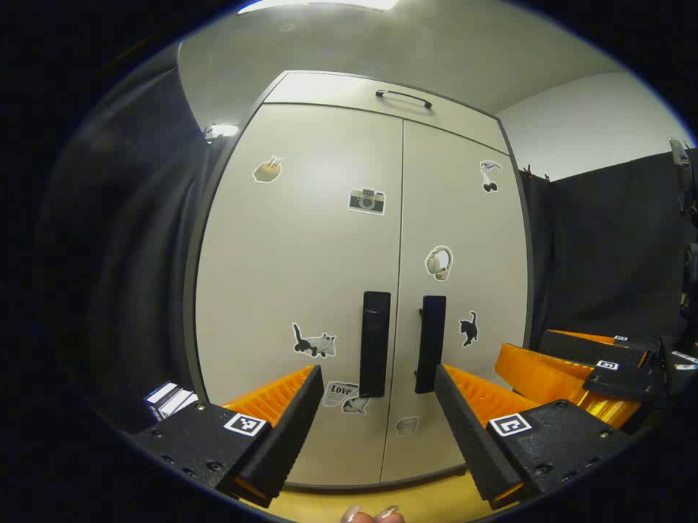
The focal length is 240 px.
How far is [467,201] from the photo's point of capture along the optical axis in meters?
0.326

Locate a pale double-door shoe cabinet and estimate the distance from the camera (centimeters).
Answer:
(323, 240), 28.2 centimeters

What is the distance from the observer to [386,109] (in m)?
0.337

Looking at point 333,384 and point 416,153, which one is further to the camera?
point 416,153

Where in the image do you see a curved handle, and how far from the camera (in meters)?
(403,97), 0.352 meters

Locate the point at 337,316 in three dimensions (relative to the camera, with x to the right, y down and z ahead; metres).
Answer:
(-0.015, 0.074, 0.270)

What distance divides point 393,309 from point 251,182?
0.265 meters

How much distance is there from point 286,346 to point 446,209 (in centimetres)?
30.7

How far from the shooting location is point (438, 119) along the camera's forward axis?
1.158 feet

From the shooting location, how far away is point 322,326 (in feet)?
0.871

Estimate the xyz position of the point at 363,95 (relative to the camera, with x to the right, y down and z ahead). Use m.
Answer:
(0.012, -0.360, 0.337)

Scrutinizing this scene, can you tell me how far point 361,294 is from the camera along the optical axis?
0.915 ft

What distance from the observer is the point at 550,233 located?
886 millimetres

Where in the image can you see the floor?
(381, 501)

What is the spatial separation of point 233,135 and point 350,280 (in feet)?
1.018

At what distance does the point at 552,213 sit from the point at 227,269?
57.89 inches

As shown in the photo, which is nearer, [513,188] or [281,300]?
[281,300]

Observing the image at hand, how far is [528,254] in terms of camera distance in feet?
1.089

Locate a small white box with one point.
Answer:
[166, 394]

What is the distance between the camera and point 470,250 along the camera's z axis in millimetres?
312
